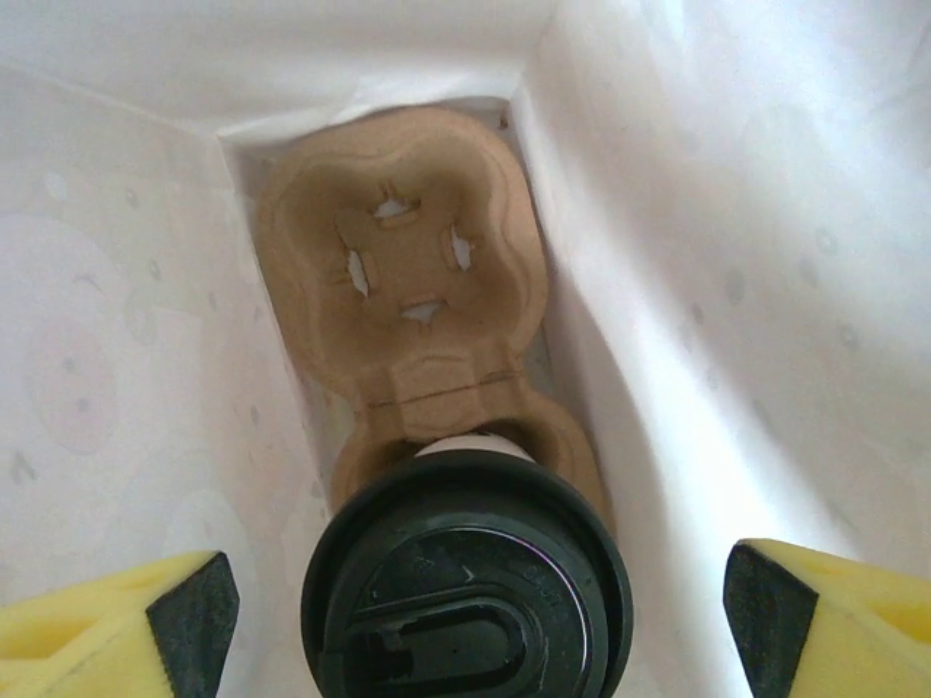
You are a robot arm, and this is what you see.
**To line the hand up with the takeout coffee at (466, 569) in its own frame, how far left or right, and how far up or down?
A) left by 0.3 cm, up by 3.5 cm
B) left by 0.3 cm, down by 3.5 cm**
B

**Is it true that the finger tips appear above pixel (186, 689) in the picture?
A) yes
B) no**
A

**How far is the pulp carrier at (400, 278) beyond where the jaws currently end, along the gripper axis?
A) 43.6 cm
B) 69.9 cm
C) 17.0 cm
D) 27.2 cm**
C

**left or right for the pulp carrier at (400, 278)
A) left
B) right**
A

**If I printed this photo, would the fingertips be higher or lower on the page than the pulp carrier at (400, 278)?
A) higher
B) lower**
B

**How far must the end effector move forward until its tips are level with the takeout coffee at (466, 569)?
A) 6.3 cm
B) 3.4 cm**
B

